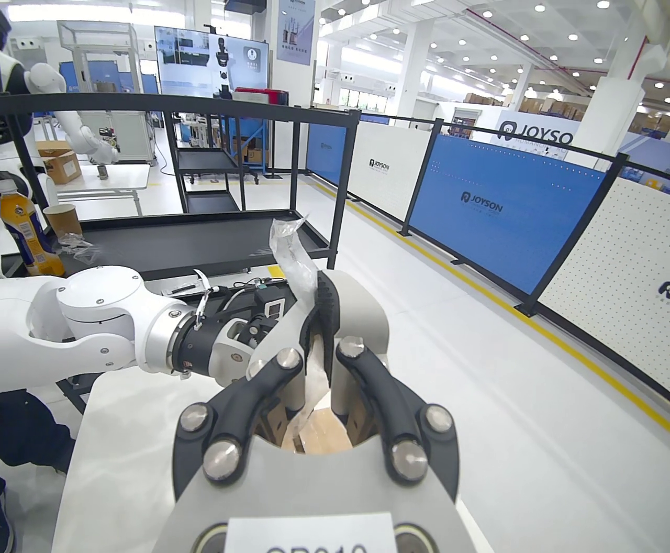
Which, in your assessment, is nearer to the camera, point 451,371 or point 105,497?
point 105,497

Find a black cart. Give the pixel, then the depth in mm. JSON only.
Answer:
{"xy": [182, 241], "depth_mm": 695}

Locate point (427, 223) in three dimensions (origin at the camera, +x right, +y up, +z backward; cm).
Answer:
(102.7, 49.7, -250.8)

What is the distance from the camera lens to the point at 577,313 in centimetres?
161.6

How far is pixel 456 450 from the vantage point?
0.061m

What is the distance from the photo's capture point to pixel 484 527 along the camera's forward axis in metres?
0.796

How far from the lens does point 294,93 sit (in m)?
3.552

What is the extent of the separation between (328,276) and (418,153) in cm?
276.7

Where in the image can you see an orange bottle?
[22, 224]

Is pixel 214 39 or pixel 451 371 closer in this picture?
pixel 451 371

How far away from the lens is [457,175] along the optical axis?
213.4 centimetres

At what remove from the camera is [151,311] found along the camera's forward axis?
0.824 ft

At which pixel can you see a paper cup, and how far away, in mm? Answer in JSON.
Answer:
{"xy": [62, 220], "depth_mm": 585}

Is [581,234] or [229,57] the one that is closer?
[581,234]

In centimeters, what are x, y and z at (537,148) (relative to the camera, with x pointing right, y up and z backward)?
(150.4, 88.0, -166.6)

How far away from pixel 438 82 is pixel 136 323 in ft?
19.527

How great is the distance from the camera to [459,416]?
1131mm

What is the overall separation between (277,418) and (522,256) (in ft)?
7.631

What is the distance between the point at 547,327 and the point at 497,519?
4.825 ft

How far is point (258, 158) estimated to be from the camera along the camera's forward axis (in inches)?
140.64
